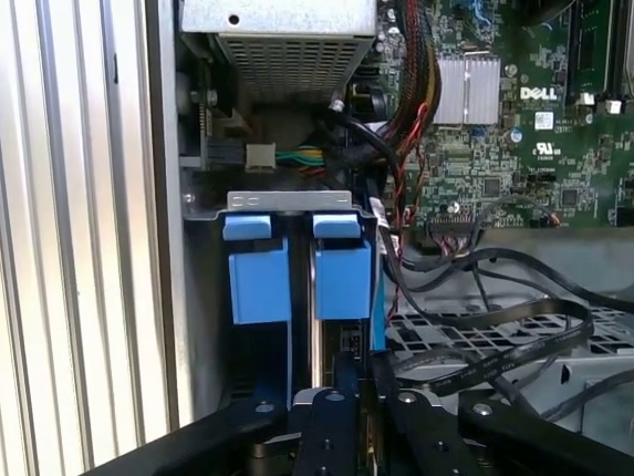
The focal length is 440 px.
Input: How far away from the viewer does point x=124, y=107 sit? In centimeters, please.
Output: 28.7 centimeters.
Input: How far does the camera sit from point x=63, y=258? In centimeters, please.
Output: 29.4 centimeters.
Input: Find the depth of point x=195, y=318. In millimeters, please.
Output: 163 millimeters.
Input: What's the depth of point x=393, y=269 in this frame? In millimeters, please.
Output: 282 millimeters.
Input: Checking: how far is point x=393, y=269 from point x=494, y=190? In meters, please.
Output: 0.092 meters.
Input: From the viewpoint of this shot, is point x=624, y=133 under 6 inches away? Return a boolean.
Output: False
